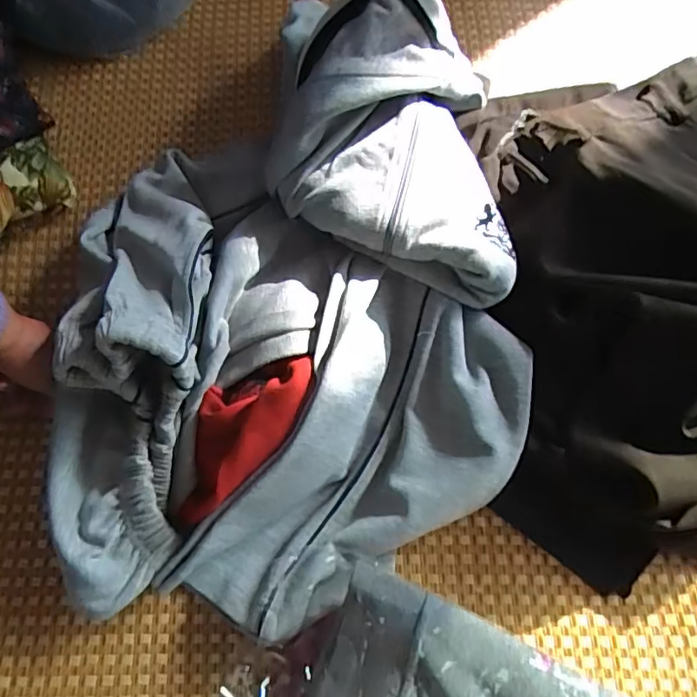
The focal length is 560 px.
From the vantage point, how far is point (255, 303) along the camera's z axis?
1.570 ft

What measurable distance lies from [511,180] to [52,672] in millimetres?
559

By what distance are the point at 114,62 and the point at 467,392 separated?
51.0 centimetres

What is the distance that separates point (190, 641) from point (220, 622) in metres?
0.03

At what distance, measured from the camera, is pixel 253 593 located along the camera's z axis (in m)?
0.45

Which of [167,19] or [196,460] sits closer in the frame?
[196,460]

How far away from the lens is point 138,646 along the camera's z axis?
459mm

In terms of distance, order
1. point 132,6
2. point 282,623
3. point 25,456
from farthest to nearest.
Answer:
point 132,6 → point 25,456 → point 282,623

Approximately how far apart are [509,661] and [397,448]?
0.531ft

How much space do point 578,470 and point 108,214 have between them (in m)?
0.46

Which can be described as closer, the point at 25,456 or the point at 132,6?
the point at 25,456

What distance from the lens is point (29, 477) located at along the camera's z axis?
489mm

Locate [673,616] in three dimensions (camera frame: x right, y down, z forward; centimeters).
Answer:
(25.0, 20.7, 48.1)

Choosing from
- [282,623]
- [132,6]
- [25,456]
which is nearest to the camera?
[282,623]

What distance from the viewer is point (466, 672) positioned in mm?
397

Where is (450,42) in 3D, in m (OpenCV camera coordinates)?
(0.087, -0.266, 0.481)

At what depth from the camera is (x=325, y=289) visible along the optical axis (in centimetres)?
47.8

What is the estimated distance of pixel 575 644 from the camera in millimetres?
474

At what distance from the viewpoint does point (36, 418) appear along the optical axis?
504 mm

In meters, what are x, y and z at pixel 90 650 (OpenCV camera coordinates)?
(-0.208, 0.242, 0.453)

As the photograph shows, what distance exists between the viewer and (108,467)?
45.9 centimetres

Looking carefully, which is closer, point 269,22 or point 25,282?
point 25,282

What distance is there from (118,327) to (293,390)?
0.14 metres
